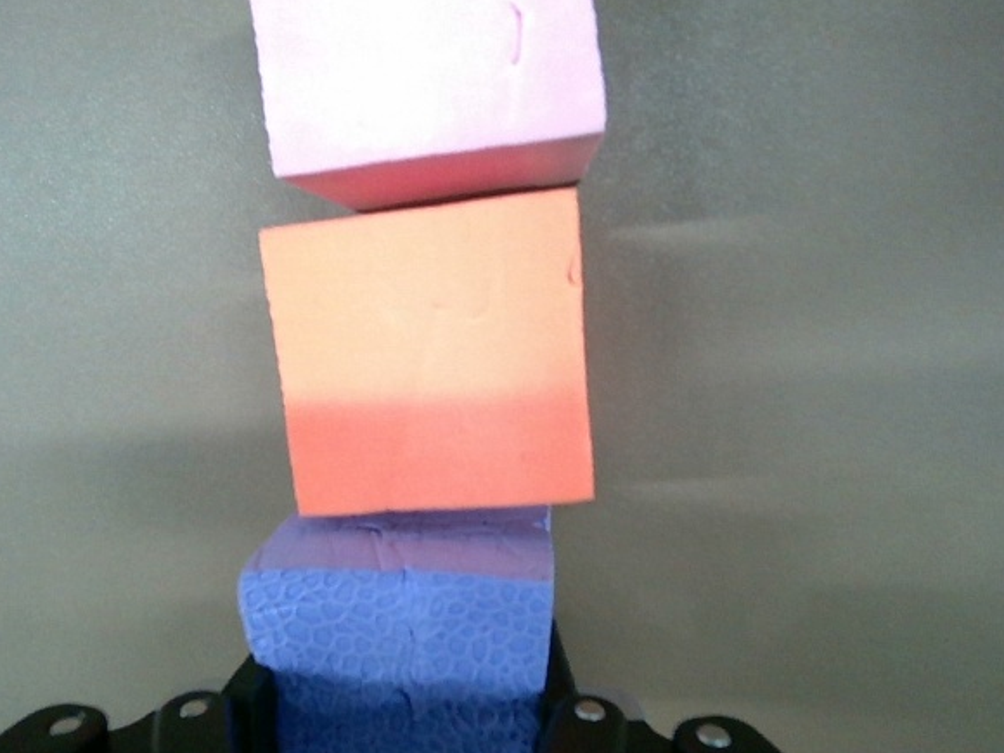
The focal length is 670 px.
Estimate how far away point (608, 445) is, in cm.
18.7
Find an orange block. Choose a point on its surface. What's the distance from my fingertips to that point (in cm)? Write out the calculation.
Where the fingertips would meet: pixel (415, 669), depth ≈ 16.4 cm
Orange block: pixel (430, 321), depth ≈ 12.8 cm
Ahead = object depth - fingertip depth = 12.8 - 16.4 = -3.6 cm
Right of the fingertips ≈ 0.5 cm
Down from the fingertips ≈ -8.0 cm
Distance = √(ahead² + right² + down²) = √((-3.6)² + 0.5² + (-8.0)²) = 8.8 cm
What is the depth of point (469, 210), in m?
0.12
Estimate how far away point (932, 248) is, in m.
0.17
